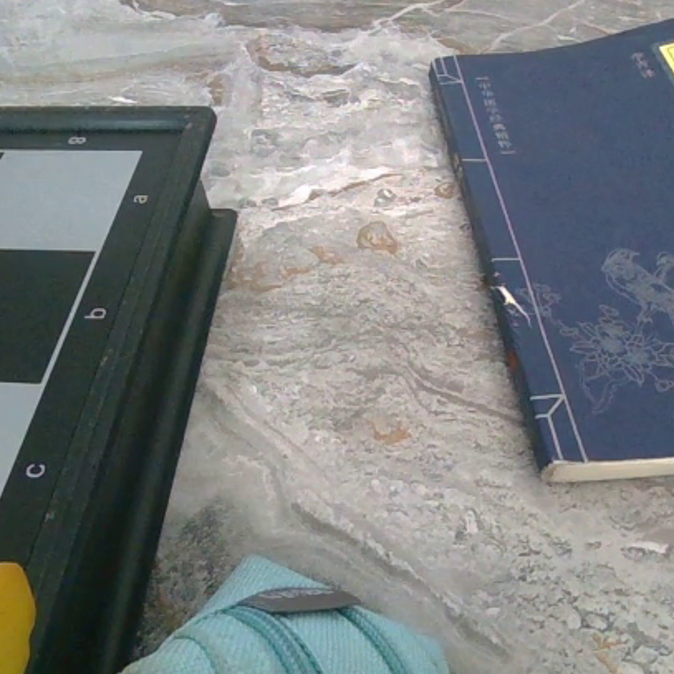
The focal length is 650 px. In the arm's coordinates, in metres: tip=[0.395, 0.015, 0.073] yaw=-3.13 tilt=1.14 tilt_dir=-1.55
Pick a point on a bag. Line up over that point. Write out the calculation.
Bag: pixel (288, 668)
Spot straight below the gripper: (354, 640)
Error right in the picture ≈ -0.010 m
Error up in the picture ≈ -0.007 m
Picture right, in the arm's axes = (cos(yaw), sin(yaw)) = (cos(-3.13), sin(-3.13)) = (-1.000, -0.012)
Picture up, in the arm's axes = (-sin(yaw), cos(yaw)) = (0.012, -1.000)
Move = error right · picture right + error up · picture up = -0.010 · (-1.000, -0.012) + (-0.007) · (0.012, -1.000) = (0.010, 0.007) m
New position = tip + move = (0.395, 0.015) + (0.010, 0.007) = (0.405, 0.022) m
Distance to move = √(0.010² + 0.007²) = 0.012 m
Lined up already (within 0.02 m)? 0.012 < 0.02, so yes
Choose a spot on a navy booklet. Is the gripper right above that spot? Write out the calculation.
Navy booklet: pixel (659, 178)
Spot straight below the gripper: (354, 640)
Error right in the picture ≈ 0.101 m
Error up in the picture ≈ 0.148 m
Picture right, in the arm's axes = (cos(yaw), sin(yaw)) = (cos(-3.13), sin(-3.13)) = (-1.000, -0.012)
Picture up, in the arm's axes = (-sin(yaw), cos(yaw)) = (0.012, -1.000)
Move = error right · picture right + error up · picture up = 0.101 · (-1.000, -0.012) + 0.148 · (0.012, -1.000) = (-0.099, -0.149) m
New position = tip + move = (0.395, 0.015) + (-0.099, -0.149) = (0.296, -0.134) m
Distance to move = √((-0.099)² + (-0.149)²) = 0.179 m
Lined up (within 0.02 m)? 0.179 ≥ 0.02, so no
